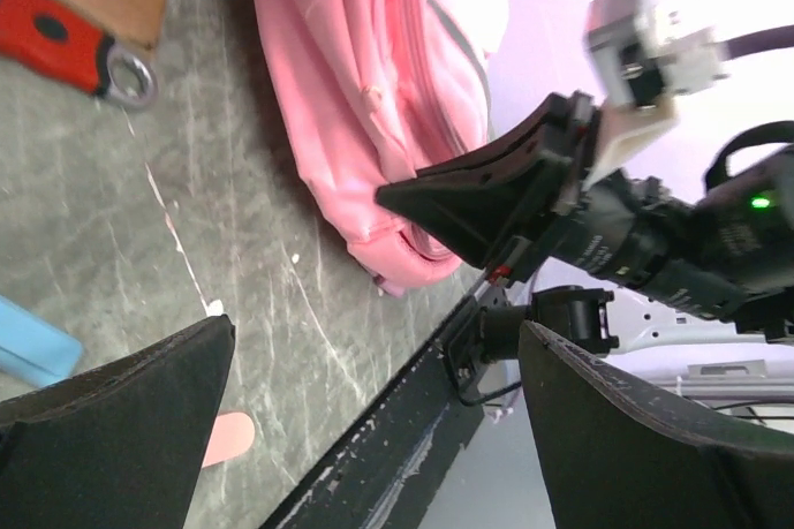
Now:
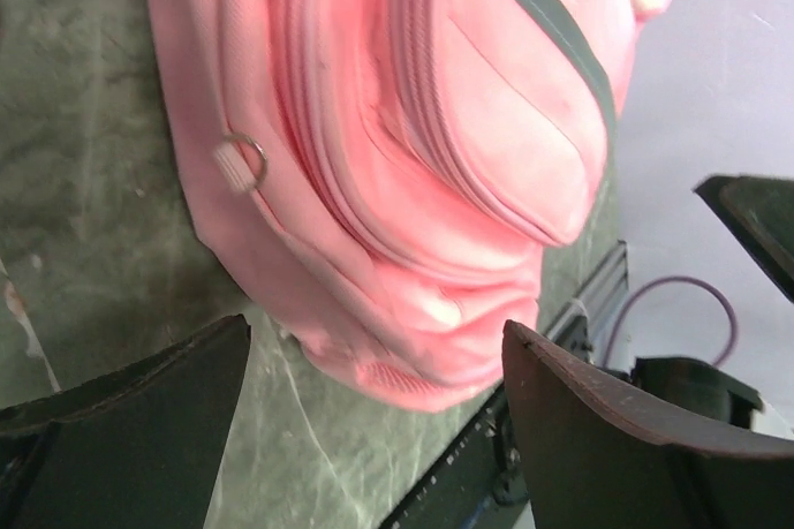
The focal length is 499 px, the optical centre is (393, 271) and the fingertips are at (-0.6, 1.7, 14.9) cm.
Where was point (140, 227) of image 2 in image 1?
[216, 191]
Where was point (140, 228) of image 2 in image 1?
[216, 192]
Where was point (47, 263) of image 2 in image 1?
[180, 205]
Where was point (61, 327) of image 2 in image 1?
[189, 239]
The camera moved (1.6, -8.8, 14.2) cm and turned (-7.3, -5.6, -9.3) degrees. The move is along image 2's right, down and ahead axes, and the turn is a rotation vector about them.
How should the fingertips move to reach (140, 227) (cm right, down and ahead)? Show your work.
Match in image 1: (216, 191)
Lens distortion: small
With the camera's turn undone = (216, 191) rotated by (7.3, 5.6, 9.3) degrees = (285, 103)
Shift in x = 285 - 140 = 145 px
Pixels from centre = 285 - 393 = -108 px
Depth = (focal length · move right - pixels from centre · move ahead) / shift = (499 · 1.6 - (-108) · 14.2) / 145 = (798.4 - (-1533.6)) / 145 = 2332 / 145 = 16.1 cm
Right of the camera = (x - centre x) · depth / focal length = (140 - 393) · 16.1 / 499 = -8.2 cm
Down from the camera = (y - centre y) · depth / focal length = (227 - 271) · 16.1 / 499 = -1.4 cm
From the fingertips = (right, down, depth) - fingertips = (-8.2, -1.4, 16.1) - (-0.6, 1.7, 14.9) = (-7.6, -3.1, 1.2) cm
Between the fingers? no
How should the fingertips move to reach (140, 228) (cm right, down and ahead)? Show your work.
Match in image 1: (216, 192)
Lens distortion: small
With the camera's turn undone = (216, 192) rotated by (7.3, 5.6, 9.3) degrees = (285, 104)
Shift in x = 285 - 140 = 145 px
Pixels from centre = 285 - 393 = -108 px
Depth = (focal length · move right - pixels from centre · move ahead) / shift = (499 · 1.6 - (-108) · 14.2) / 145 = (798.4 - (-1533.6)) / 145 = 2332 / 145 = 16.1 cm
Right of the camera = (x - centre x) · depth / focal length = (140 - 393) · 16.1 / 499 = -8.2 cm
Down from the camera = (y - centre y) · depth / focal length = (228 - 271) · 16.1 / 499 = -1.4 cm
From the fingertips = (right, down, depth) - fingertips = (-8.2, -1.4, 16.1) - (-0.6, 1.7, 14.9) = (-7.6, -3.1, 1.2) cm
Between the fingers? no
